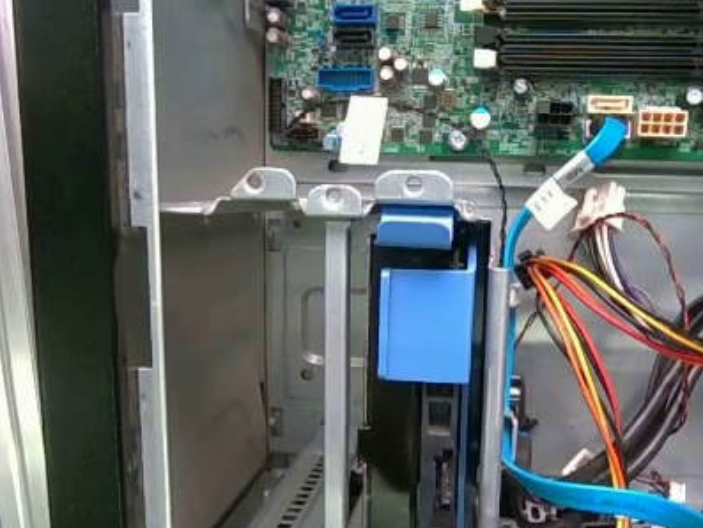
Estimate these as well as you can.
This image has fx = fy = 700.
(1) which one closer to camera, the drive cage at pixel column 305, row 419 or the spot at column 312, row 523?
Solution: the spot at column 312, row 523
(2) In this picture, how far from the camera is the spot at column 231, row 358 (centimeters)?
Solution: 27.4 cm
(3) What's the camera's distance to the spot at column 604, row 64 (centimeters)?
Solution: 27.1 cm
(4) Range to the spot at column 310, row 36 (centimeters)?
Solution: 29.6 cm
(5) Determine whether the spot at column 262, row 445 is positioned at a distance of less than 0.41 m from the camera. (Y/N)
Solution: Y
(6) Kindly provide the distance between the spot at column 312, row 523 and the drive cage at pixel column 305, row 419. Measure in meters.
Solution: 0.086 m
